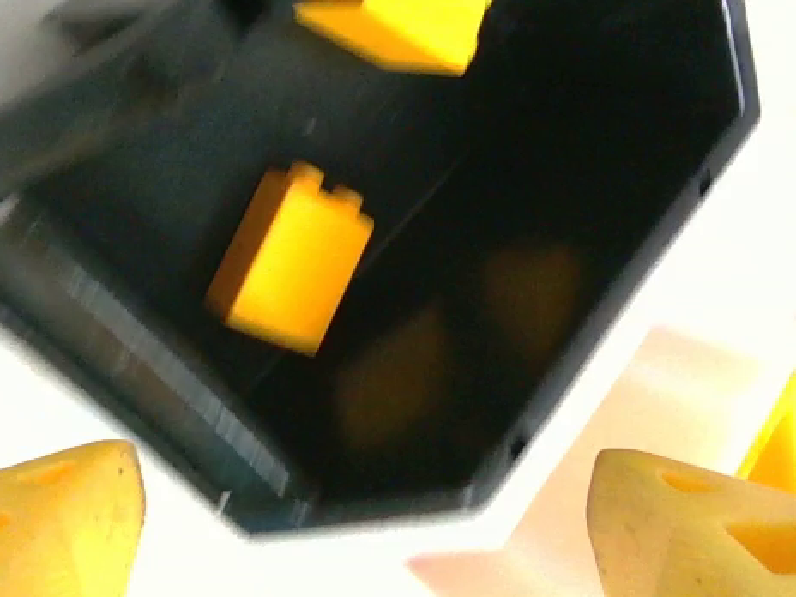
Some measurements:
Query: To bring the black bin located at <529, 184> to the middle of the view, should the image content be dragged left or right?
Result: left
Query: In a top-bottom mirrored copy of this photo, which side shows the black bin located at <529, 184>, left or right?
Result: right
